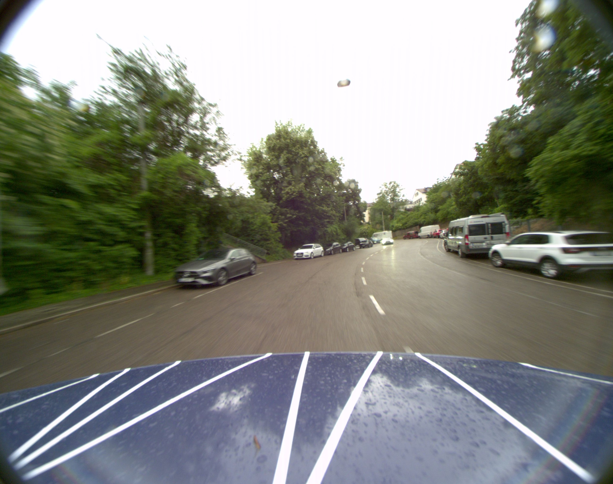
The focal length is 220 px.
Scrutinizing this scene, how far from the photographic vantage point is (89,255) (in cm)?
854

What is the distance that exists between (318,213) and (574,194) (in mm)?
20098

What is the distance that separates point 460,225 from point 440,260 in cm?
258

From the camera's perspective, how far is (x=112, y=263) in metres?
8.34

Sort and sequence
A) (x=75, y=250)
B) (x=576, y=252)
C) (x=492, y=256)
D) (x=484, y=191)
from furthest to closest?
(x=484, y=191), (x=492, y=256), (x=75, y=250), (x=576, y=252)

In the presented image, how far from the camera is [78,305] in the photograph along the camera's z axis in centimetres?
639

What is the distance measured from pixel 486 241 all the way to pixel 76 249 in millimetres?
18494

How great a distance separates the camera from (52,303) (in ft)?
20.6

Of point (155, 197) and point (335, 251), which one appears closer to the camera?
point (155, 197)

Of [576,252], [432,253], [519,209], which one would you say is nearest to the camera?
[576,252]

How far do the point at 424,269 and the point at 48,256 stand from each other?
14018 mm

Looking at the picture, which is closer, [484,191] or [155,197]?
[155,197]

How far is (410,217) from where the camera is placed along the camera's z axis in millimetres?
63749

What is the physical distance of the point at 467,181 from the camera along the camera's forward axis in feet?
85.6

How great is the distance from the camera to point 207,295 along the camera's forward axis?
24.4 feet

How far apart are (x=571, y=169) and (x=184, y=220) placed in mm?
17645

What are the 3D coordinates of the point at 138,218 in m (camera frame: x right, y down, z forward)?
(-7.50, -1.14, 9.57)

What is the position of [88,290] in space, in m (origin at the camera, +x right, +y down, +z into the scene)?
(-7.58, 1.61, 7.46)

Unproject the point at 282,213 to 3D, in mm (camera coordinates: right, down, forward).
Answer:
(-2836, -3446, 24074)

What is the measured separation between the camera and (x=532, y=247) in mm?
7927

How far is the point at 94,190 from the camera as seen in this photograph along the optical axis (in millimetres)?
8404

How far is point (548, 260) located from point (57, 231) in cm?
1566

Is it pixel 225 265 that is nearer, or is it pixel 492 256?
pixel 225 265
